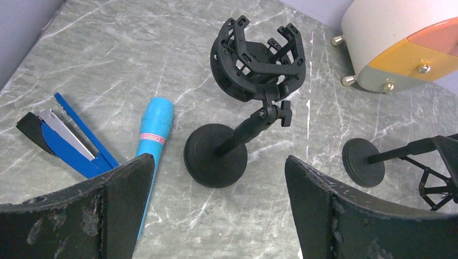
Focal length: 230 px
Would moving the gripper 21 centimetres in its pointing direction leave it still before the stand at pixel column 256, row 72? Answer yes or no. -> no
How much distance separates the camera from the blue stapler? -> 30.0 centimetres
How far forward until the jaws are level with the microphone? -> 15.2 centimetres
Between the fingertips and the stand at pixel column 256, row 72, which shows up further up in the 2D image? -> the stand at pixel column 256, row 72
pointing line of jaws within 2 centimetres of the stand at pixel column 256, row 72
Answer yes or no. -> no
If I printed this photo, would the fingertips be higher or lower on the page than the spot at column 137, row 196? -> higher
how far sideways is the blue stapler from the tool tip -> left by 23.6 centimetres
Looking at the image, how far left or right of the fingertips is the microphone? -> left by 9.9 centimetres
